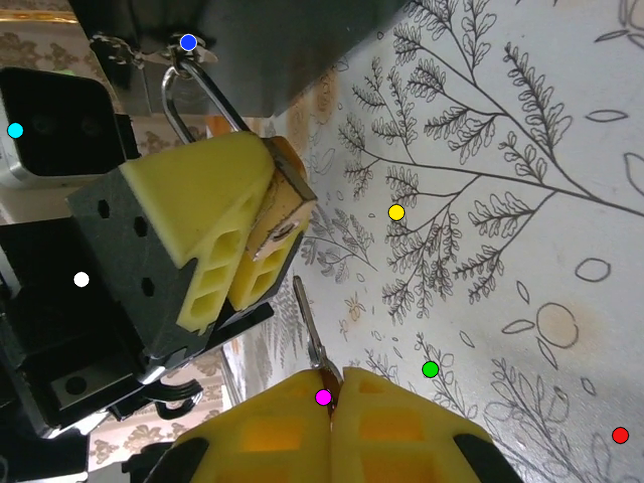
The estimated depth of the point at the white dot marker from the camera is 13.5 centimeters.
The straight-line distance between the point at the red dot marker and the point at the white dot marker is 15.3 centimeters.
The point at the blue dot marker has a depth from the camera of 12.5 centimeters.
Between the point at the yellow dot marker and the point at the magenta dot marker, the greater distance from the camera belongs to the point at the yellow dot marker.
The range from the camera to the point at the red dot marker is 6.7 centimeters.
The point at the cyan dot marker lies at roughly 13.9 centimeters from the camera.
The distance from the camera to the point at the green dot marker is 11.8 centimeters.
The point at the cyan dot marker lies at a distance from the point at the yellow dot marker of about 13.8 centimeters.
